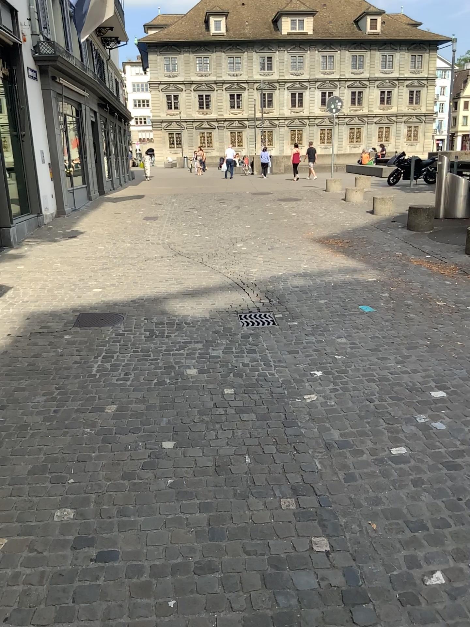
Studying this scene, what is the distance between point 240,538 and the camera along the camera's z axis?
2309 millimetres

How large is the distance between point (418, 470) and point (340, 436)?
0.53 metres

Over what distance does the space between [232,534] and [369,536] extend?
0.61 metres

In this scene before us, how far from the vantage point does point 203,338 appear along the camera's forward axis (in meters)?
4.97

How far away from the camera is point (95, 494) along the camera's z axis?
2613 millimetres

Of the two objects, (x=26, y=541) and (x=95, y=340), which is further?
(x=95, y=340)

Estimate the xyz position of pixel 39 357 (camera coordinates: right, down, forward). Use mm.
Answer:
(-1653, 432, 4426)

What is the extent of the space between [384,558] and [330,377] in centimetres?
193

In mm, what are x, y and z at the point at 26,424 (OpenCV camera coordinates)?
(-1314, 743, 3311)

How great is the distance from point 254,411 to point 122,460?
983 mm

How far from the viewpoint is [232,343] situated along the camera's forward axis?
4844 mm

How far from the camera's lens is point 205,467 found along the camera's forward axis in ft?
9.39

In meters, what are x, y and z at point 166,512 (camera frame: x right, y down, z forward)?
(-0.32, 0.98, 2.49)

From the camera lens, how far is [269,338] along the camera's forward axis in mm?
4965

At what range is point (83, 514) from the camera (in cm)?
246

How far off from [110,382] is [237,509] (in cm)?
177

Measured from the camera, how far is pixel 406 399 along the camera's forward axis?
11.8ft

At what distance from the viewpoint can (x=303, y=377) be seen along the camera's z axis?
13.3 feet

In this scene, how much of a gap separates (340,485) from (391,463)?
0.36 meters
